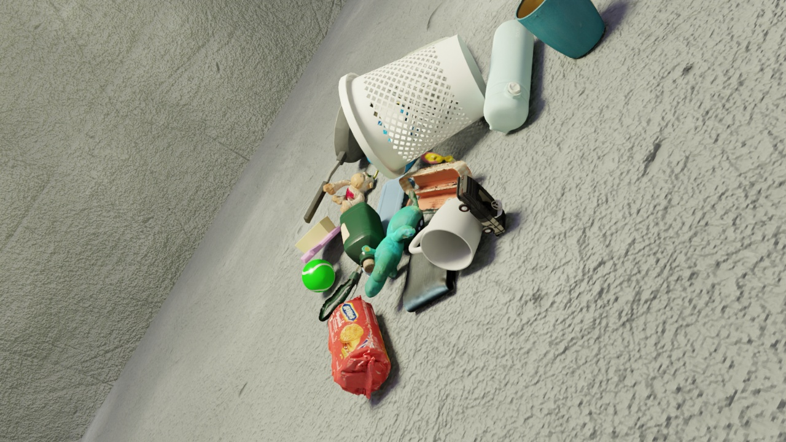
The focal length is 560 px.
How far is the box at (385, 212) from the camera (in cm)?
100.2
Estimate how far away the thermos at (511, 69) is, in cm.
86.9
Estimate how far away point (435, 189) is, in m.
0.884
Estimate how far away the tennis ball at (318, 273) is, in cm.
110.2
